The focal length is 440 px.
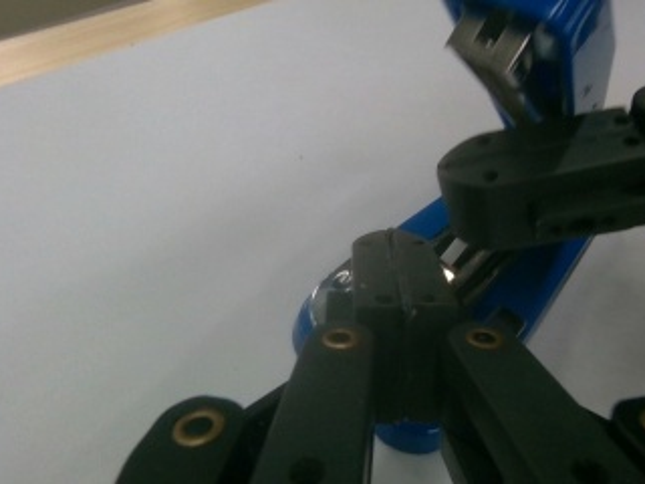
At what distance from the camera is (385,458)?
4.59 inches

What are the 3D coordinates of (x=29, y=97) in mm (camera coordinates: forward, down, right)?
(221, -71, -143)

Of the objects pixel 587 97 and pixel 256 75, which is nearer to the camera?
pixel 587 97

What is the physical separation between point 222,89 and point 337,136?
0.070m

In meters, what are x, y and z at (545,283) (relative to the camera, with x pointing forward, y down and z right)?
(0.140, 0.014, 0.073)

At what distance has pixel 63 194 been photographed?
0.178 m

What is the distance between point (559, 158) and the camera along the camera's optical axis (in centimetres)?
8.6

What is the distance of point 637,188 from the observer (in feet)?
0.269

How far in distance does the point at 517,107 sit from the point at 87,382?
135 millimetres

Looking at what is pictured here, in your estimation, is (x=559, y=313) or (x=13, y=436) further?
(x=559, y=313)

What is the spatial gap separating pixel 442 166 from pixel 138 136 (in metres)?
0.157

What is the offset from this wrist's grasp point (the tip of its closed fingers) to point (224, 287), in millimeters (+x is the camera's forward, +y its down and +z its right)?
(39, 8, -49)

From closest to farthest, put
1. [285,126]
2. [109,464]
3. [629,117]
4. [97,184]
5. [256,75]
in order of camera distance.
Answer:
[629,117] < [109,464] < [97,184] < [285,126] < [256,75]

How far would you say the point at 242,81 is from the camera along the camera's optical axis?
23.8 cm

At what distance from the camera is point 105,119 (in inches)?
8.31

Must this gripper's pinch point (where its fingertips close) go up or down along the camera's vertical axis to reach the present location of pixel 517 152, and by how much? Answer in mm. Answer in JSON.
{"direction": "up", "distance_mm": 27}

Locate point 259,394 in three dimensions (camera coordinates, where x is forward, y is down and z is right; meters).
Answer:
(0.128, 0.044, -0.018)

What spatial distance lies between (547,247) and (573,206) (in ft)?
0.223

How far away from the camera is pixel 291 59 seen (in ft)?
0.837

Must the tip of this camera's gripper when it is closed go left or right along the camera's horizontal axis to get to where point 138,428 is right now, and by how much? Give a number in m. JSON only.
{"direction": "left", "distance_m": 0.066}

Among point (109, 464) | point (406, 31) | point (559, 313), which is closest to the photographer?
point (109, 464)

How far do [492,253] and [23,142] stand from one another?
0.659 ft

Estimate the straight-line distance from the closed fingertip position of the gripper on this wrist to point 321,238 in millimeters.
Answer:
57

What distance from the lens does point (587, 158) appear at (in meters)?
0.083

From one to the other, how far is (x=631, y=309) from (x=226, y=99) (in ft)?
0.660

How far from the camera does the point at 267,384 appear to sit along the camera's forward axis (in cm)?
13.0

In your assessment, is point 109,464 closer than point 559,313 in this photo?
Yes
